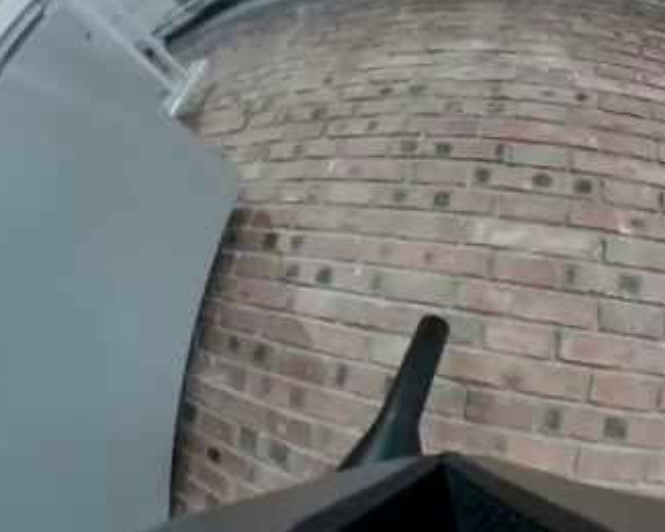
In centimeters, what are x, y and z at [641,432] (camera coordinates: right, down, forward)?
(43.5, 24.2, 25.7)

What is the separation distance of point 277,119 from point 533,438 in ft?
3.09

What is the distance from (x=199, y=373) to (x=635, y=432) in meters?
0.84

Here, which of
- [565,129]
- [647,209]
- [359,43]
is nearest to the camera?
[647,209]

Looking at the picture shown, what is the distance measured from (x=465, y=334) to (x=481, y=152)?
358 mm

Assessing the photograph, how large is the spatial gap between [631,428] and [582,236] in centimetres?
32.7

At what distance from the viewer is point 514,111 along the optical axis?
538mm

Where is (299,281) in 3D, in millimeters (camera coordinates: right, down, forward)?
(-65, 30, 629)

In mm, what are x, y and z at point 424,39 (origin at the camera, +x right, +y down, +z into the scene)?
(205, -623, 734)

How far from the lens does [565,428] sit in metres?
0.32

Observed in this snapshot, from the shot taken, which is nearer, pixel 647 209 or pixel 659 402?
pixel 659 402

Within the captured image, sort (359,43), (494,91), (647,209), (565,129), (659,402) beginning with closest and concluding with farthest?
(659,402)
(647,209)
(565,129)
(494,91)
(359,43)

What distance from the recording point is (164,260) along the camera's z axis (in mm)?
568

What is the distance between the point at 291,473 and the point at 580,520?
580mm

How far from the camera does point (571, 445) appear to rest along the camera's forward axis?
12.13 inches

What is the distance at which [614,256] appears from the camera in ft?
1.19

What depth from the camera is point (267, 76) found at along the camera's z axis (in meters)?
0.98

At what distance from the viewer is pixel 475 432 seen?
0.39 m

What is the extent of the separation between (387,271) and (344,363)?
0.589ft

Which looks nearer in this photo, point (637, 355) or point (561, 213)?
point (637, 355)

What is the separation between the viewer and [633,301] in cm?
32.6

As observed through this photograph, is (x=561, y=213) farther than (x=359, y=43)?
No

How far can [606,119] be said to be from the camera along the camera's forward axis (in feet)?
1.44
